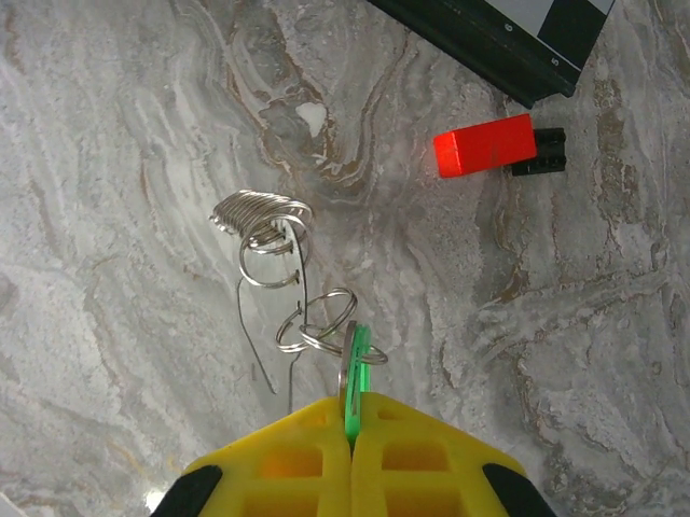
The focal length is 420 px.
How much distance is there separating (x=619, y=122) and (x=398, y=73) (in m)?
0.192

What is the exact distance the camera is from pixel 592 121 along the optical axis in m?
0.329

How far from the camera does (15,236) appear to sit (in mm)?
238

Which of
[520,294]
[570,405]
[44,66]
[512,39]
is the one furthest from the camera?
[570,405]

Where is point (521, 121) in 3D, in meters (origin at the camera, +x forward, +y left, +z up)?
(0.278, -0.116, 0.092)

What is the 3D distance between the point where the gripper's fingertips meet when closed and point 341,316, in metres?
0.198

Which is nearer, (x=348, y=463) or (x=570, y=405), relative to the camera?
(x=348, y=463)

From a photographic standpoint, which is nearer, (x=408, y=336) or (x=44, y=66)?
(x=44, y=66)

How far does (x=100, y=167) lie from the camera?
245 millimetres

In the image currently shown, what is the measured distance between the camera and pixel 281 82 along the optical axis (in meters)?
0.265

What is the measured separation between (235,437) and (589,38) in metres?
0.355

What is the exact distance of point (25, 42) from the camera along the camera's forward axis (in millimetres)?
228

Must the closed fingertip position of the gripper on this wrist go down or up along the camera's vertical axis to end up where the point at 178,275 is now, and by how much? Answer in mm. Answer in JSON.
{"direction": "up", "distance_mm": 25}

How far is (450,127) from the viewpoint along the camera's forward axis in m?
0.298

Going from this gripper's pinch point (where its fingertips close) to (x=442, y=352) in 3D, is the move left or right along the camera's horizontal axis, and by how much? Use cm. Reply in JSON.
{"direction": "right", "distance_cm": 7.2}

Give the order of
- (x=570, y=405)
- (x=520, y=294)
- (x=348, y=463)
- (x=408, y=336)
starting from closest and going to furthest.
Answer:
(x=348, y=463) → (x=408, y=336) → (x=520, y=294) → (x=570, y=405)

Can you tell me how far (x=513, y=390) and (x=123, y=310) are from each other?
29.5 cm

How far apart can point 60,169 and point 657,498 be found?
0.563 meters

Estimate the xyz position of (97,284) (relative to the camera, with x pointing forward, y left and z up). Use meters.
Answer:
(0.252, 0.150, -0.016)

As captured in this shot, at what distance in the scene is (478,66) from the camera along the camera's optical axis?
0.291 metres

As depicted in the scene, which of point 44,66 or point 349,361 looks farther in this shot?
point 44,66

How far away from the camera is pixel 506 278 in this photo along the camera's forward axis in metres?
0.326

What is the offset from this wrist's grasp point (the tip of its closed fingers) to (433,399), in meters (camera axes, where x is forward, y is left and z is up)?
(0.229, -0.066, -0.072)

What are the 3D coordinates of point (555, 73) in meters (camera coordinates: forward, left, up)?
(0.270, -0.135, 0.120)

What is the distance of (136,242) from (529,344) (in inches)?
11.78

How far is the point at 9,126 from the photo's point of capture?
9.08 inches

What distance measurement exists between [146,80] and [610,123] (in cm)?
34.1
